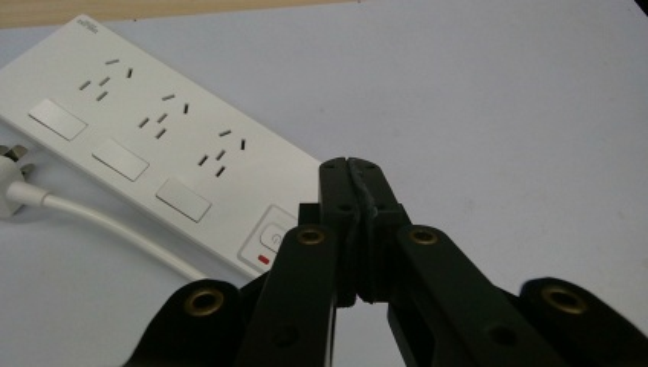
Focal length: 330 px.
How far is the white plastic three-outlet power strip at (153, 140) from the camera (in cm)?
21.2
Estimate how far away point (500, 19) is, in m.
0.360
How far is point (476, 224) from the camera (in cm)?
25.8
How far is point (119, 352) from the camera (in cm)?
17.9
